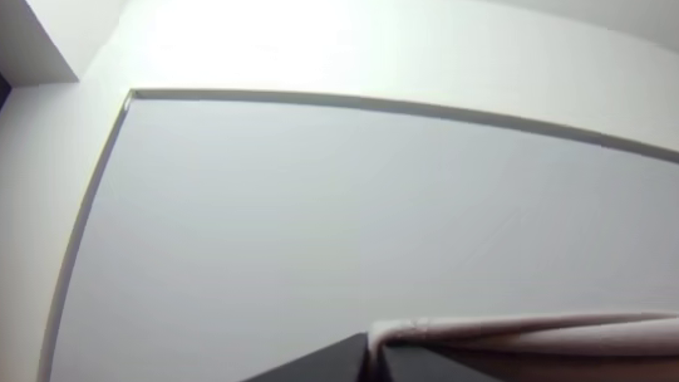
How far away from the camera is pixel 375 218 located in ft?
2.182

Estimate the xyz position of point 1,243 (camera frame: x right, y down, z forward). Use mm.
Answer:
(-809, 99, 795)

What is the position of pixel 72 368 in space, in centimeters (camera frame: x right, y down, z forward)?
(-50.0, 30.9, 63.6)

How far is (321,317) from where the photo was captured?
0.612m

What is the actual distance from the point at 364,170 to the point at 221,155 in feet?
0.853

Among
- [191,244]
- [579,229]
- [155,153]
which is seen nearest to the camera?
[579,229]

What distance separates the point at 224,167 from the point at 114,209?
23.8 cm

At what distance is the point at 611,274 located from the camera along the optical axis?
0.571m

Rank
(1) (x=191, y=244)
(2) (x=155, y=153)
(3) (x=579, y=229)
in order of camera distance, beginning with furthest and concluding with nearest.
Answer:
(2) (x=155, y=153), (1) (x=191, y=244), (3) (x=579, y=229)

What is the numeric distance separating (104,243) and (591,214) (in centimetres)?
85.9

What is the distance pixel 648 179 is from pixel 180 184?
33.20 inches

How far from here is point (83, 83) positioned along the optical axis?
3.059 feet

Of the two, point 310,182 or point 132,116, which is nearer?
point 310,182

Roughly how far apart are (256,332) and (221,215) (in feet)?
0.676

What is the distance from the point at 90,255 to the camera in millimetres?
718

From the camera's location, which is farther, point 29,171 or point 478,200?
point 29,171

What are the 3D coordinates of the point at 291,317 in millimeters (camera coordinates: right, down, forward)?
(-72, 185, 618)

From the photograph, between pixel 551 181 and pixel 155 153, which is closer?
pixel 551 181

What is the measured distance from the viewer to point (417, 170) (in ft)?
2.263

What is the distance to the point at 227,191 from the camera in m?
0.724

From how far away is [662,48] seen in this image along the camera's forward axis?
787mm

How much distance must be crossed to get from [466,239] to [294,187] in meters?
0.287

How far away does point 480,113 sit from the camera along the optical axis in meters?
0.717
